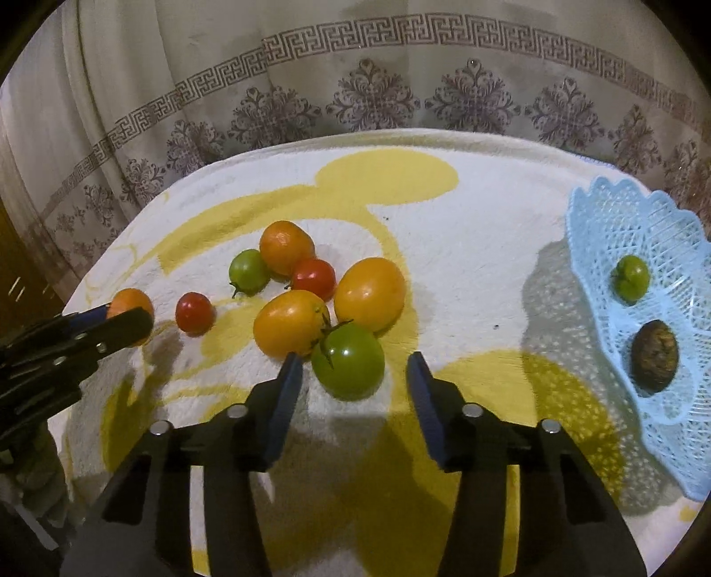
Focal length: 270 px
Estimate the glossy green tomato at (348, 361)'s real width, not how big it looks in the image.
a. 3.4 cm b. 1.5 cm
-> a.
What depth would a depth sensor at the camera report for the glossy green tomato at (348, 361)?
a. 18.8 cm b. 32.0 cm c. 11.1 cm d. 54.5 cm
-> c.
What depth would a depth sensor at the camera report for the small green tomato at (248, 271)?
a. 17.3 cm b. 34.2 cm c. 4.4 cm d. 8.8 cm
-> a.
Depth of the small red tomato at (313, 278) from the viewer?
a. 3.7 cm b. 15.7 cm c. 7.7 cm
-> b.
